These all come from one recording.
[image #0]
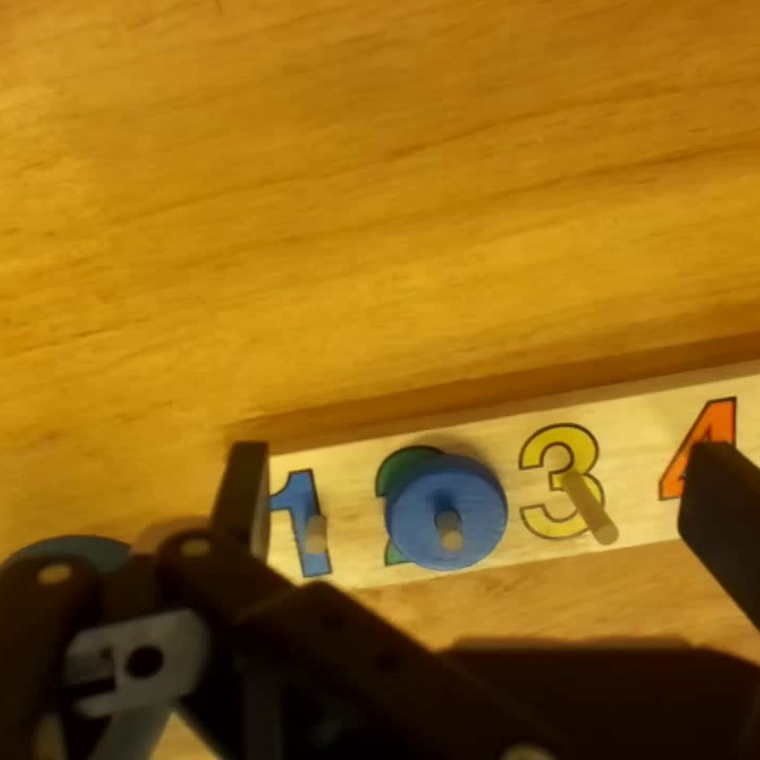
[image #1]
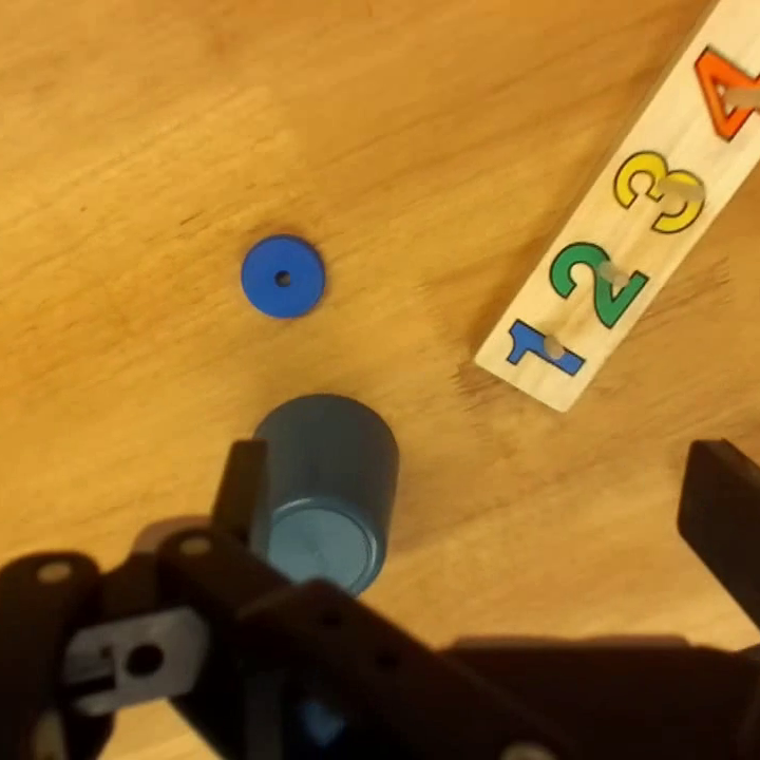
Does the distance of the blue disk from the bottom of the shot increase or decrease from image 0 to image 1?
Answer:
increase
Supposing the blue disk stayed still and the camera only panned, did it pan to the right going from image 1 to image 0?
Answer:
no
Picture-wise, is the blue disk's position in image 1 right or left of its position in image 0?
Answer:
left
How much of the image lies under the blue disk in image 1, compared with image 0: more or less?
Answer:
more
